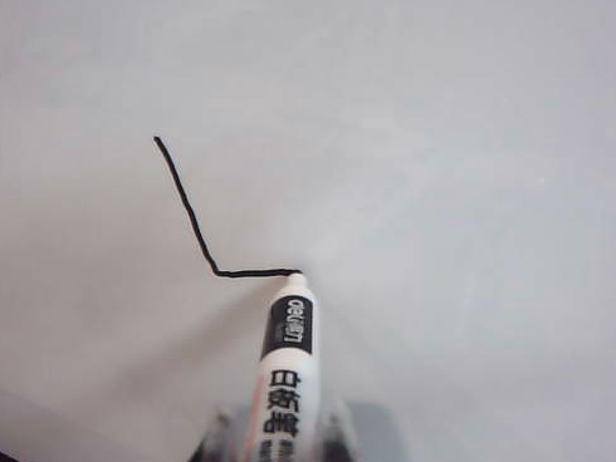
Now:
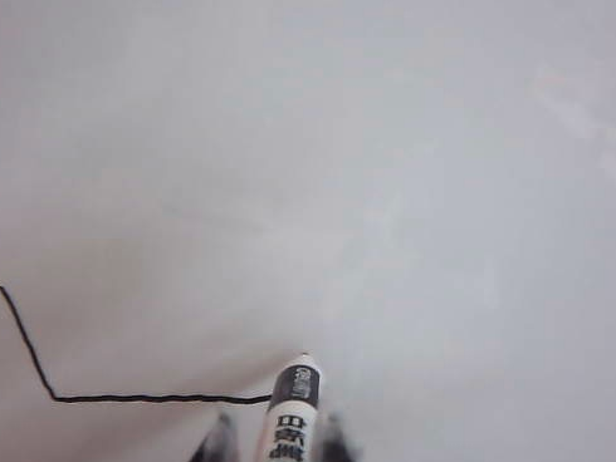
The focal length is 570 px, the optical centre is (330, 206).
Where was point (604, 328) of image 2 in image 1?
out of view
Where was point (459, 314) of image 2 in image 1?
out of view
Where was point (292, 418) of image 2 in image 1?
on the gripper
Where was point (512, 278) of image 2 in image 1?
out of view
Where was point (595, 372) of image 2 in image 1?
out of view
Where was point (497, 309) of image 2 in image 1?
out of view
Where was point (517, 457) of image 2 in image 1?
out of view
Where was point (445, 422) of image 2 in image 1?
out of view
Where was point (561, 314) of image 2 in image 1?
out of view
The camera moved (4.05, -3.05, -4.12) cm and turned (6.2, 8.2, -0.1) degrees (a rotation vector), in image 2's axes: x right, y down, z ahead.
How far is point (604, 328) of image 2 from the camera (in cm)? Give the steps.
Same point in image 1: out of view, so can't triangulate
Depth: about 17.3 cm
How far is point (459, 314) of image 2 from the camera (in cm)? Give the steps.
Same point in image 1: out of view, so can't triangulate
Depth: about 18.1 cm
